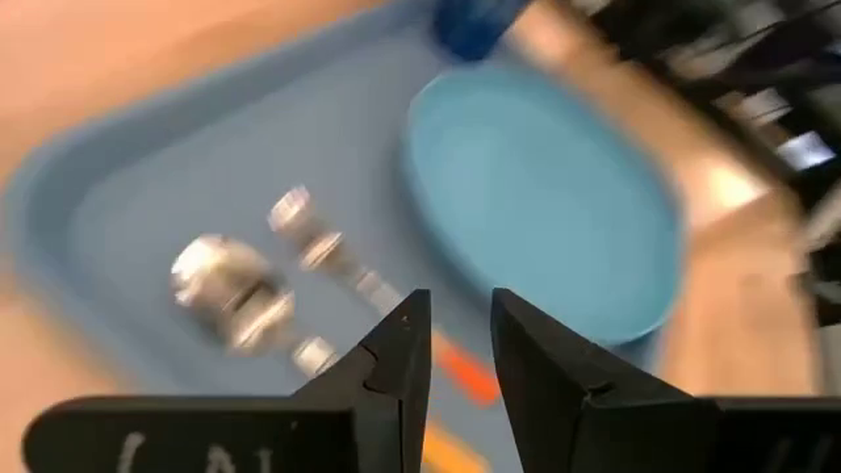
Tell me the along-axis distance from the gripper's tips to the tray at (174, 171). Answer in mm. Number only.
151

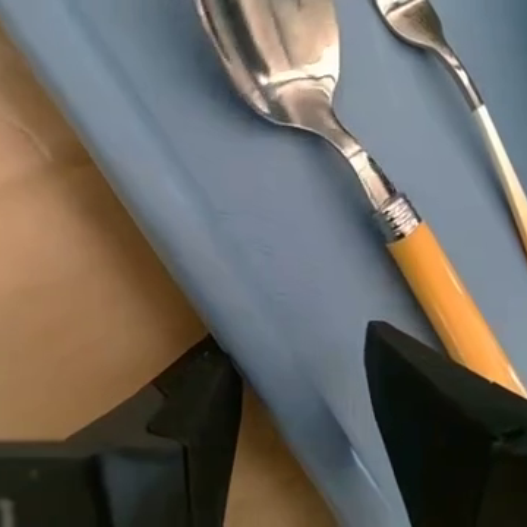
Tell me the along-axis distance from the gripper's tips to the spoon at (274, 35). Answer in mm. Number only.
34

